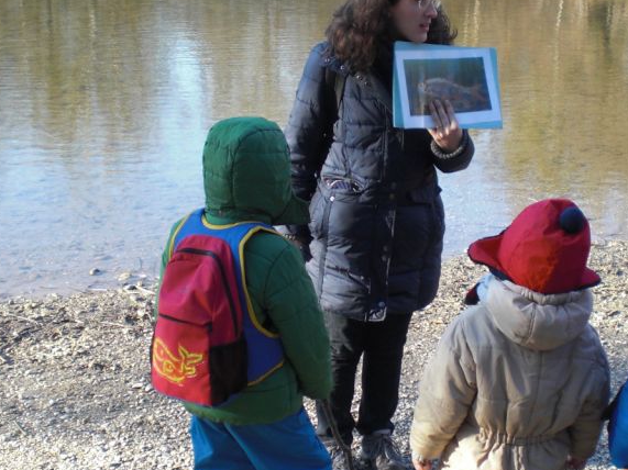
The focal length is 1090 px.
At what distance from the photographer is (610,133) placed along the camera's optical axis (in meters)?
11.1

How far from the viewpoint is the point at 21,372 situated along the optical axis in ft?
16.0

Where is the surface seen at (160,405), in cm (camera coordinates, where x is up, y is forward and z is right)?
(-69, 442, -62)

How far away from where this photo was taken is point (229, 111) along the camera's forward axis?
38.5 feet

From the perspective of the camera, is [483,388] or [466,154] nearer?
[483,388]

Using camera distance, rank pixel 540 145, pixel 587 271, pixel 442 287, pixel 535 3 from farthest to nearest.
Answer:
1. pixel 535 3
2. pixel 540 145
3. pixel 442 287
4. pixel 587 271

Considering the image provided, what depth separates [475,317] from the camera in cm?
259

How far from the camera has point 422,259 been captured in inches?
141

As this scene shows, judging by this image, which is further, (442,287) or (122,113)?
(122,113)

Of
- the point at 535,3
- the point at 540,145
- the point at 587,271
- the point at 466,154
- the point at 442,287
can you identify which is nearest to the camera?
the point at 587,271

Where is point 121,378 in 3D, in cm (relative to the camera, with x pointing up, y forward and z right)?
(-62, 473, -83)

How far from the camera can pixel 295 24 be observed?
17.6 m

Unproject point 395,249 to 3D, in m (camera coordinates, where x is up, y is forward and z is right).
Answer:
(-0.05, 3.51, 0.26)

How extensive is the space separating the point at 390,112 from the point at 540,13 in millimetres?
17441

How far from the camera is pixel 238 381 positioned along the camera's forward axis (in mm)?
2743

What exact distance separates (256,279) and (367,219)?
0.84 m

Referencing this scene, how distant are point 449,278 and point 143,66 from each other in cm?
846

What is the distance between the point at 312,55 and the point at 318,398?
3.97 feet

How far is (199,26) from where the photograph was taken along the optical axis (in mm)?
17369

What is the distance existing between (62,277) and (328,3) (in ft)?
46.0

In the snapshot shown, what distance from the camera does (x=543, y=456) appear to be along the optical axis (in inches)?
105

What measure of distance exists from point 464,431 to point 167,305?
2.64 ft

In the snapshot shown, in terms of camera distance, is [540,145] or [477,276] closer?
[477,276]
